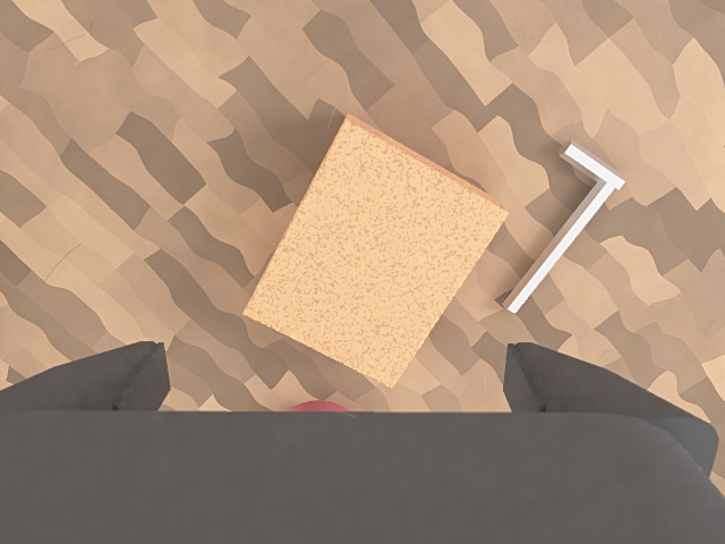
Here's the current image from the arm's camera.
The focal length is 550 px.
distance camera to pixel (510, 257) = 25.9 cm
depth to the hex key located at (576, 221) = 24.5 cm
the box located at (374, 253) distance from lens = 22.5 cm
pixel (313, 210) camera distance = 22.0 cm
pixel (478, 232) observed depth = 22.2 cm
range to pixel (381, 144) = 21.0 cm
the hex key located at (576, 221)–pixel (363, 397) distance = 13.7 cm
